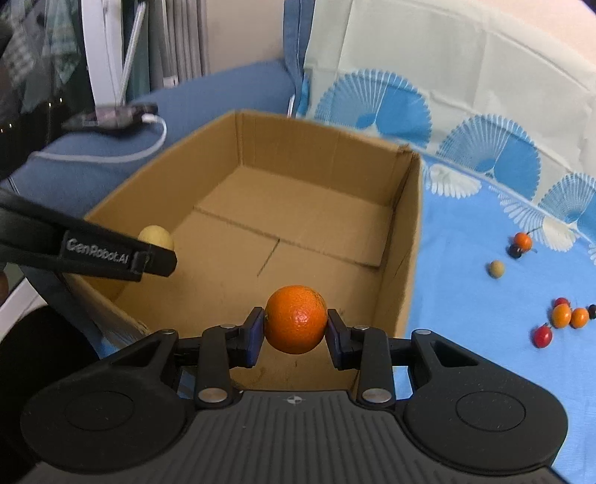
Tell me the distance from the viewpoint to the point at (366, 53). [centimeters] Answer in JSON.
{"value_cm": 49.5}
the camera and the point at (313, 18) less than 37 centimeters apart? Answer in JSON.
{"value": false}
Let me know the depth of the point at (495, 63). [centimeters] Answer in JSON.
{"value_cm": 38.0}
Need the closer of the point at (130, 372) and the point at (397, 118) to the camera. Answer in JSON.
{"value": "point at (130, 372)"}
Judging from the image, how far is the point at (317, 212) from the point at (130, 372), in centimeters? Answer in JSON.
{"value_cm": 34.7}
